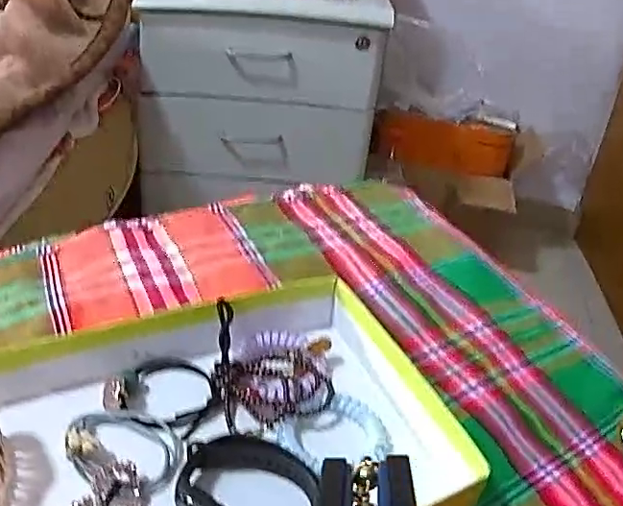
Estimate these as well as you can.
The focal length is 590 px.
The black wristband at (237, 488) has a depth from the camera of ten inches.
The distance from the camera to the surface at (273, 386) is eleven inches.
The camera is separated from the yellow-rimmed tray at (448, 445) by ten inches.
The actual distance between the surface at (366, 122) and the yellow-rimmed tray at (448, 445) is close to twenty-nine inches.
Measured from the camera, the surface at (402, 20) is forty-two inches away.
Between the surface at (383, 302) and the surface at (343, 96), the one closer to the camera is the surface at (383, 302).
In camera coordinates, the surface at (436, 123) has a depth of forty-six inches.
